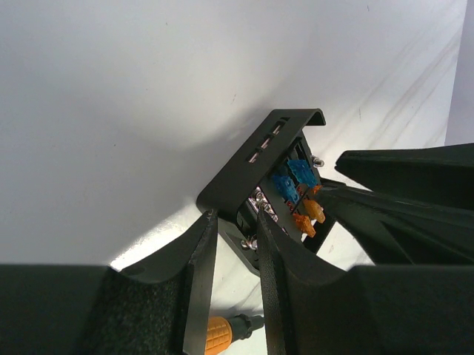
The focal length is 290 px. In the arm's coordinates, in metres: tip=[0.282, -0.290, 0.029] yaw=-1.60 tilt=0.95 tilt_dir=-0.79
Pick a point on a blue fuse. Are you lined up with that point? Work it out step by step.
Blue fuse: pixel (301, 171)
Spot straight below the gripper: (224, 213)
Offset right in the picture ≈ 0.049 m
Offset up in the picture ≈ 0.016 m
Picture right, in the arm's axes = (cos(yaw), sin(yaw)) = (cos(-1.60), sin(-1.60)) = (-0.029, -1.000)
Picture up, in the arm's axes = (-sin(yaw), cos(yaw)) = (1.000, -0.029)
Move = offset right · picture right + offset up · picture up = 0.049 · (-0.029, -1.000) + 0.016 · (1.000, -0.029) = (0.015, -0.049) m
Goal = tip + move = (0.282, -0.290) + (0.015, -0.049) = (0.297, -0.339) m
Length of the move = √(0.015² + (-0.049)²) = 0.051 m
Lined up (within 0.02 m)? 0.051 ≥ 0.02, so no
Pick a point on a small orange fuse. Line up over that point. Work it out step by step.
Small orange fuse: pixel (304, 222)
Spot straight below the gripper: (224, 213)
Offset right in the picture ≈ 0.056 m
Offset up in the picture ≈ -0.017 m
Picture right, in the arm's axes = (cos(yaw), sin(yaw)) = (cos(-1.60), sin(-1.60)) = (-0.029, -1.000)
Picture up, in the arm's axes = (-sin(yaw), cos(yaw)) = (1.000, -0.029)
Move = offset right · picture right + offset up · picture up = 0.056 · (-0.029, -1.000) + (-0.017) · (1.000, -0.029) = (-0.019, -0.056) m
Goal = tip + move = (0.282, -0.290) + (-0.019, -0.056) = (0.263, -0.346) m
Length of the move = √((-0.019)² + (-0.056)²) = 0.059 m
Lined up to begin with (within 0.02 m)? 0.059 ≥ 0.02, so no
